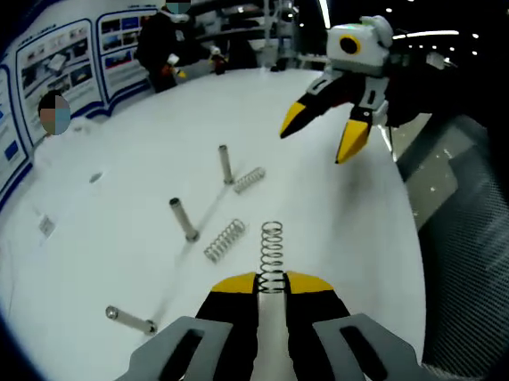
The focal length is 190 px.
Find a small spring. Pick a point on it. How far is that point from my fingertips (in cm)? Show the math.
Where the fingertips would meet: at (271, 273), depth: about 11.6 cm
Small spring: at (257, 174), depth: about 26.5 cm
Forward = object depth - fingertip depth = 26.5 - 11.6 = 14.9 cm
Right of the fingertips: about -1.7 cm
Down from the fingertips: about -7.2 cm
Straight-line distance = sqrt(forward^2 + right^2 + down^2) = sqrt(14.9^2 + (-1.7)^2 + (-7.2)^2) = 16.6 cm
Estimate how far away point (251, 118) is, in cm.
45.6
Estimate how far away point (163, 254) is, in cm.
17.8
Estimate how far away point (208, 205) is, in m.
0.23
